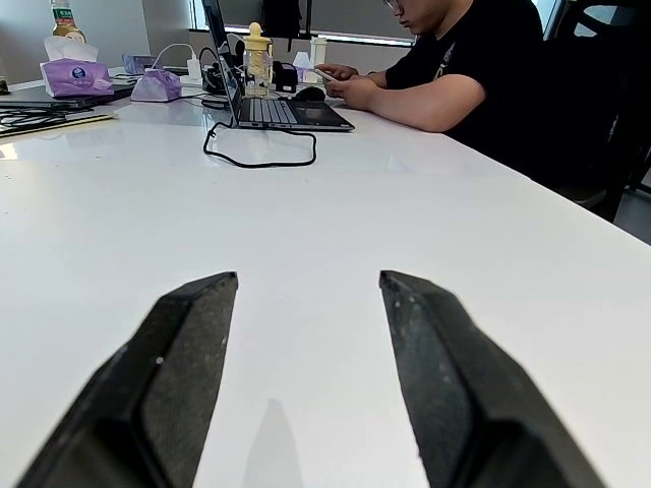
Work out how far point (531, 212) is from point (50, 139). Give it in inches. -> 26.3 in
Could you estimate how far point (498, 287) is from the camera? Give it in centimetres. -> 23.8 cm
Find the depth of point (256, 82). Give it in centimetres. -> 92.7 cm
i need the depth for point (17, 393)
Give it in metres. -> 0.141 m
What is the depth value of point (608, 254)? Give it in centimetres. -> 29.3 cm
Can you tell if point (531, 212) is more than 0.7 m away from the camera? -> no
